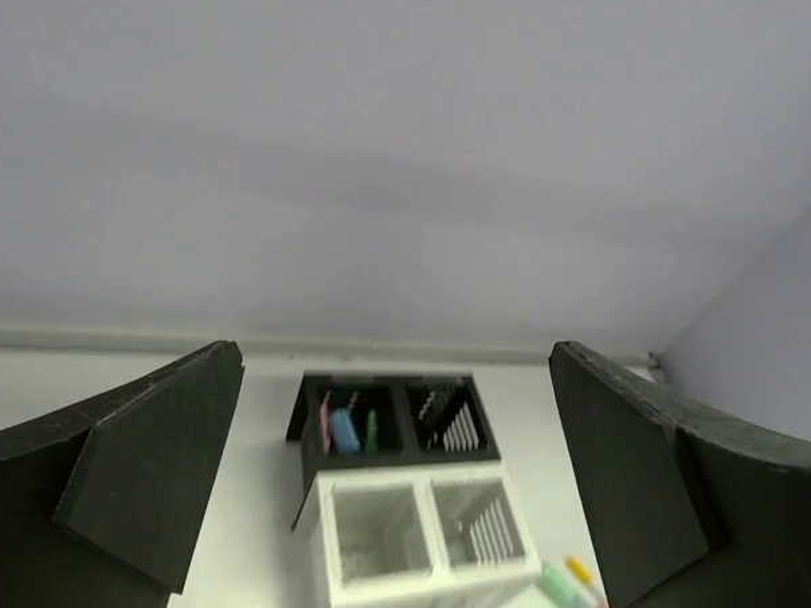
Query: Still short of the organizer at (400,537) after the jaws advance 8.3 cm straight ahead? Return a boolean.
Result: false
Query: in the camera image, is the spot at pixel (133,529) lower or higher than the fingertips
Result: lower
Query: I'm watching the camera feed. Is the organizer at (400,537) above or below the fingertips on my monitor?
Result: below
